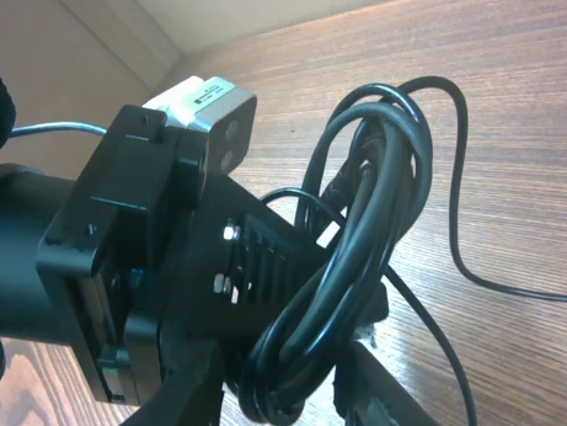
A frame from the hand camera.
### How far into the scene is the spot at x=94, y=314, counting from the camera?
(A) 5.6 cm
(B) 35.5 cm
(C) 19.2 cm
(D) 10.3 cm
(D)

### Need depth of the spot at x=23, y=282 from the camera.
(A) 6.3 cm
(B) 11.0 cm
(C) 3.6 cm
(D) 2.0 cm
(B)

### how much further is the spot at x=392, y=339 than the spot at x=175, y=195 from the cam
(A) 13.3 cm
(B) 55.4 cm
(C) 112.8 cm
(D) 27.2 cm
(A)

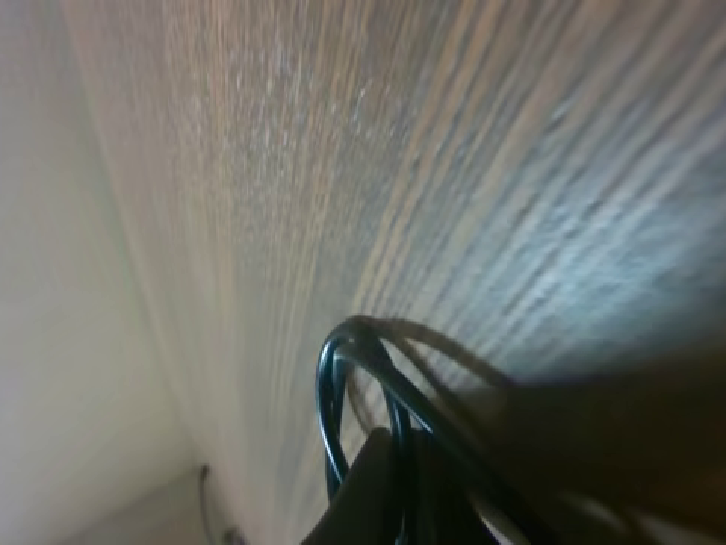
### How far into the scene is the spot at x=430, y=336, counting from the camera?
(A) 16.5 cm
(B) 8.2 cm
(B)

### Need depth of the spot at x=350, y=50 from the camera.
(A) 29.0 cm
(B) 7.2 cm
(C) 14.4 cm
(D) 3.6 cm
(B)

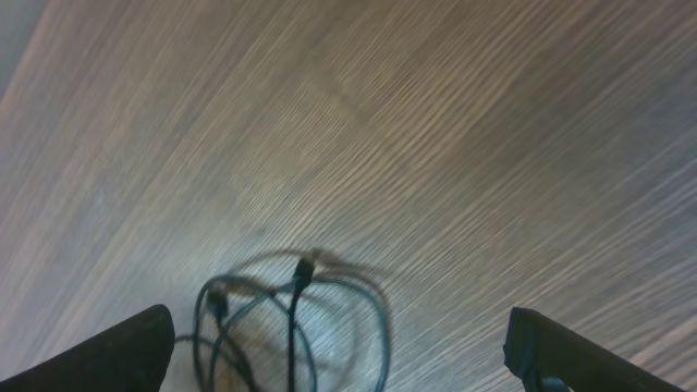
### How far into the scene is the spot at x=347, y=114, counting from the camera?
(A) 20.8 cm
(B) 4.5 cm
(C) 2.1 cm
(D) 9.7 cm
(A)

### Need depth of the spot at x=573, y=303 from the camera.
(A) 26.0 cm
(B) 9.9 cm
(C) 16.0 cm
(C)

